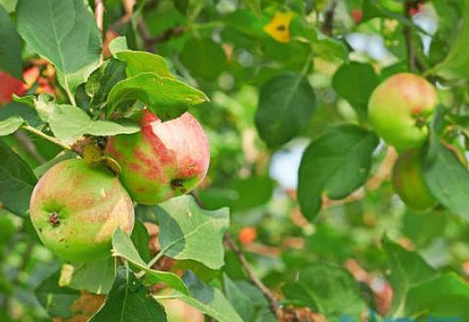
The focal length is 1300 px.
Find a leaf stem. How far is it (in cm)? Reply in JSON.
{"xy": [47, 137], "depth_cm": 77.3}
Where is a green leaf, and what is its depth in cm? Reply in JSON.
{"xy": [156, 94], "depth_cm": 75.4}
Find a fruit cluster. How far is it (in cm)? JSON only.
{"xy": [108, 198], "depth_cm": 74.8}
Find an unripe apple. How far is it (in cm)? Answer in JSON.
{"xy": [80, 210], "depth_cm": 74.0}
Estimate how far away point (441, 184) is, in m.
1.005
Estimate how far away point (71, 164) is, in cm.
75.4
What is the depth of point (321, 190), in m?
1.132
